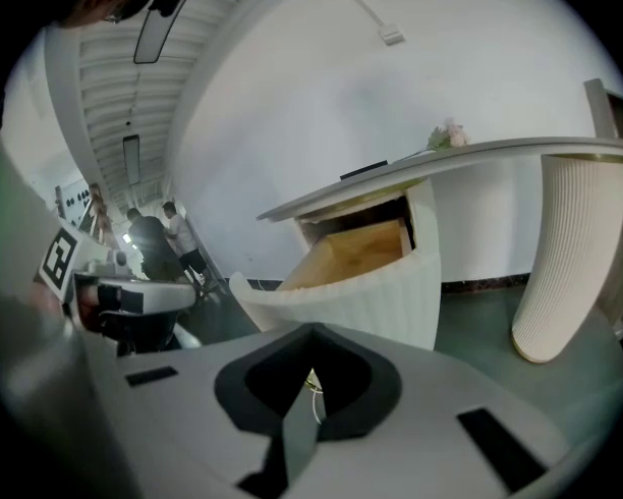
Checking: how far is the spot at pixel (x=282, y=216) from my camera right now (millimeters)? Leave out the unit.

257

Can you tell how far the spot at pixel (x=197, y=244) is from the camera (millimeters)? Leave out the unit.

2364

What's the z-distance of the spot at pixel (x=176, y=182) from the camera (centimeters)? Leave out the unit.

193.7

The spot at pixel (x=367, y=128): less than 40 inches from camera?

Yes

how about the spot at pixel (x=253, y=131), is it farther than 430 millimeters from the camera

Yes

